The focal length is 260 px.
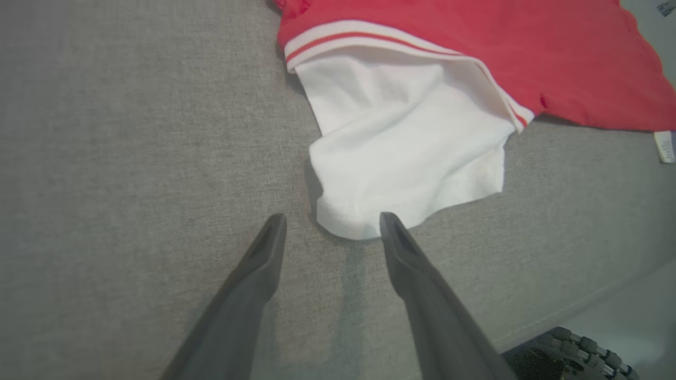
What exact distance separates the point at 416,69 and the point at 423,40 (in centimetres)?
1.6

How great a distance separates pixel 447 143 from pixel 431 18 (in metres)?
0.08

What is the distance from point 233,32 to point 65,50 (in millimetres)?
77

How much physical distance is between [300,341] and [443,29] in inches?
7.41

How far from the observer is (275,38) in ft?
0.46

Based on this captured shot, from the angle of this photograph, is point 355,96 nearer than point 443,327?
No

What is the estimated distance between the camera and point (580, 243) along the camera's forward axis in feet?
0.57

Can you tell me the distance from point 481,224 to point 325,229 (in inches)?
3.68

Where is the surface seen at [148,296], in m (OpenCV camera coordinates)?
(-0.075, 0.038, 0.100)

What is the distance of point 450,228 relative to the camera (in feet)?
0.47

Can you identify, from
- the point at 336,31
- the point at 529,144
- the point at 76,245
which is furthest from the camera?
the point at 529,144

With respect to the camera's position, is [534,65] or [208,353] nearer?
[208,353]

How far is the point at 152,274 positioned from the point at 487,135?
17.8 cm

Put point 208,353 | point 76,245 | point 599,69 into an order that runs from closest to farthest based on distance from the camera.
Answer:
point 208,353
point 76,245
point 599,69

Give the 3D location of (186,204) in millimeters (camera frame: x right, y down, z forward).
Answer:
(-65, 1, 110)

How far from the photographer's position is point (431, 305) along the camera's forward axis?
0.220 ft

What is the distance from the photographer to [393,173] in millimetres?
131

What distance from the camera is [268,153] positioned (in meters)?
0.12

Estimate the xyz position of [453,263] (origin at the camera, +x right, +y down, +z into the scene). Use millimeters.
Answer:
(63, 34, 142)

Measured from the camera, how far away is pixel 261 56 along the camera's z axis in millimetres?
136

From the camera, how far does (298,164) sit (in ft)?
0.42

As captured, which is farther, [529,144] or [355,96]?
[529,144]

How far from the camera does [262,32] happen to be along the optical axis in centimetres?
14.0
